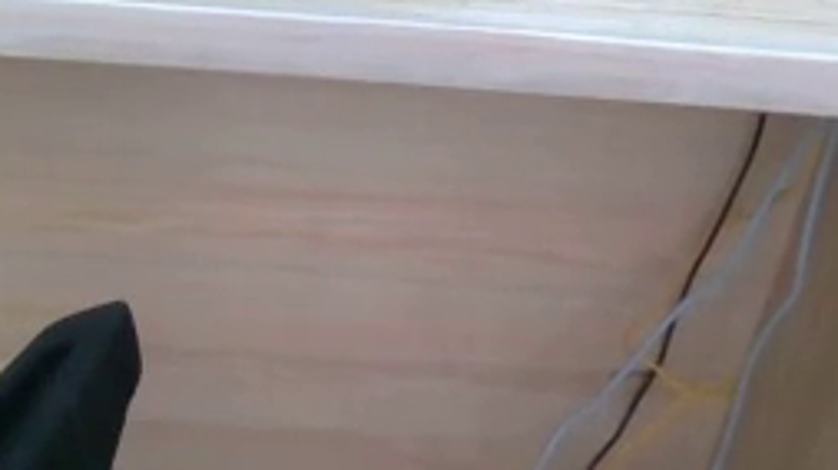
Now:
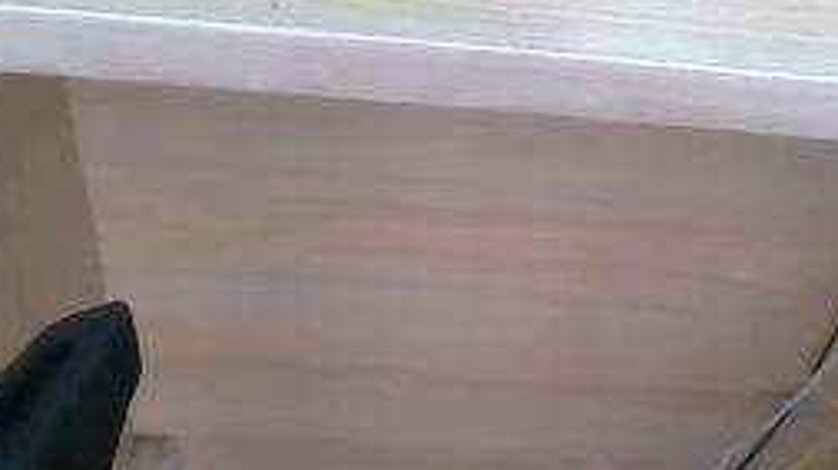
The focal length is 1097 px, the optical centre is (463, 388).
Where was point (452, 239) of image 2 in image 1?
[281, 220]
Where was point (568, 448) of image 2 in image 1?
[427, 429]
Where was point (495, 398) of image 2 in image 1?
[348, 379]
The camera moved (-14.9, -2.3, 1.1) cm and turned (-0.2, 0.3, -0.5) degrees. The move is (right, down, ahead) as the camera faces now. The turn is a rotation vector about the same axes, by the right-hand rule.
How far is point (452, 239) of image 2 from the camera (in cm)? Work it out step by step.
Same point in image 1: (281, 220)
Lens distortion: small
With the camera's turn undone = (281, 220) rotated by (0.2, -0.3, 0.5) degrees = (276, 214)
Parallax in x = 276 − 452 = -176 px
Pixels from centre = 276 − 463 = -187 px
Depth = (focal length × move right − pixels from centre × move ahead) / parallax = (1097 × (-14.9) − (-187) × 1.1) / (-176) = (-16345.3 − (-205.7)) / (-176) = -16139.6 / (-176) = 91.7 cm
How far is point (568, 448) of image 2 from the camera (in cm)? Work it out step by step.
Same point in image 1: (427, 429)
Lens distortion: small
With the camera's turn undone = (427, 429) rotated by (0.2, -0.3, 0.5) degrees = (421, 425)
Parallax in x = 421 − 568 = -147 px
Pixels from centre = 421 − 463 = -42 px
Depth = (focal length × move right − pixels from centre × move ahead) / parallax = (1097 × (-14.9) − (-42) × 1.1) / (-147) = (-16345.3 − (-46.2)) / (-147) = -16299.1 / (-147) = 110.9 cm
